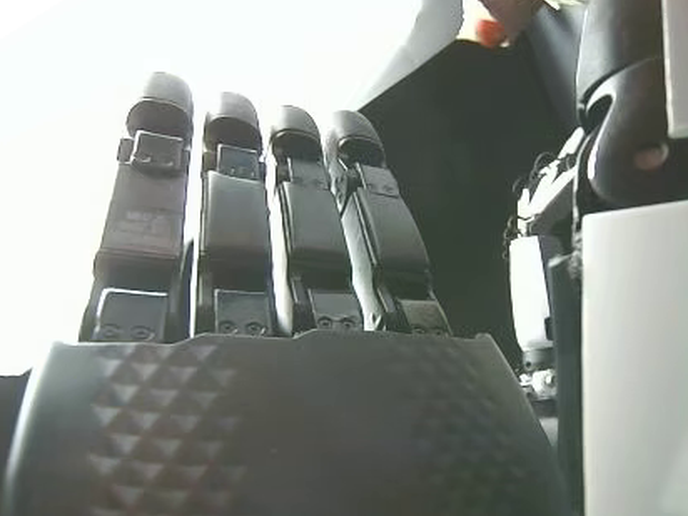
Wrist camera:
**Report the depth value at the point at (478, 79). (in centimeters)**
about 64.3cm

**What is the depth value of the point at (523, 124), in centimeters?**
about 69.5cm

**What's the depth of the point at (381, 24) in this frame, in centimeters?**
about 51.6cm

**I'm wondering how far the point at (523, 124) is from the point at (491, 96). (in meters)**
about 0.068m

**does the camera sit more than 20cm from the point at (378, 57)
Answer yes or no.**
yes

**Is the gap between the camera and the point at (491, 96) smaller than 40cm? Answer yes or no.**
no

